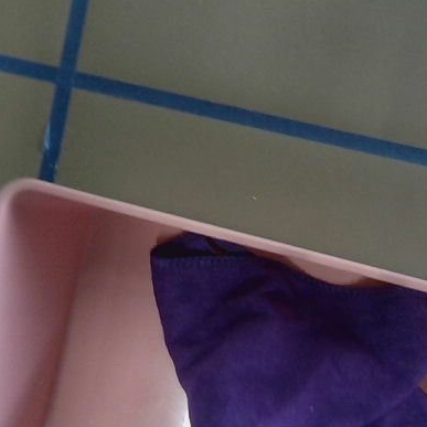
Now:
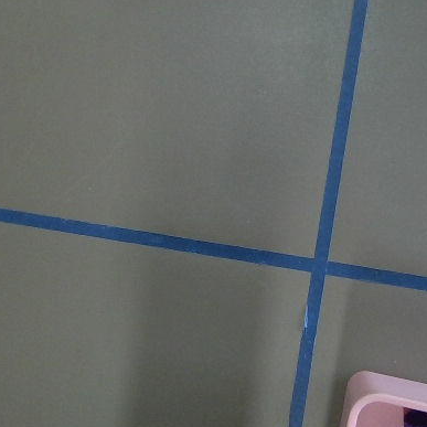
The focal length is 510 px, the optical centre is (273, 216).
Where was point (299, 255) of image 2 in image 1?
[42, 63]
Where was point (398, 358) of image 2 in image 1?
[152, 187]
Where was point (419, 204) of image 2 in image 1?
[187, 11]
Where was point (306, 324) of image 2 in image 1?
[47, 145]
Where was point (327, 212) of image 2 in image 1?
[77, 13]
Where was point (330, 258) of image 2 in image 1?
[78, 69]
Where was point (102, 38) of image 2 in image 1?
out of view
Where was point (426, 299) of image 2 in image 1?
[187, 122]
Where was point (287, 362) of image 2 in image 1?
hidden
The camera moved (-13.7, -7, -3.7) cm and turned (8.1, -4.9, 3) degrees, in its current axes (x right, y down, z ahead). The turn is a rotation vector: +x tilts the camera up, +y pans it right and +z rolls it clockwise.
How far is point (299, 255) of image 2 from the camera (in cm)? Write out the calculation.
Match in image 1: (42, 63)
Lens distortion: small
Without the rotation = (42, 63) rotated by (-8.1, 4.9, -3) degrees = (93, 153)
Shift in x = 93 − 299 = -206 px
Pixels from centre = 93 − 273 = -180 px
Depth = (focal length × move right − pixels from centre × move ahead) ÷ shift = (510 × (-13.7) − (-180) × (-3.7)) ÷ (-206) = (-6987 − 666) ÷ (-206) = -7653 ÷ (-206) = 37.2 cm
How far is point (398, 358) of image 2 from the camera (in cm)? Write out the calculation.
Match in image 1: (152, 187)
Lens distortion: small
Without the rotation = (152, 187) rotated by (-8.1, 4.9, -3) degrees = (198, 264)
Shift in x = 198 − 398 = -200 px
Pixels from centre = 198 − 273 = -75 px
Depth = (focal length × move right − pixels from centre × move ahead) ÷ shift = (510 × (-13.7) − (-75) × (-3.7)) ÷ (-200) = (-6987 − 277.5) ÷ (-200) = -7264.5 ÷ (-200) = 36.3 cm
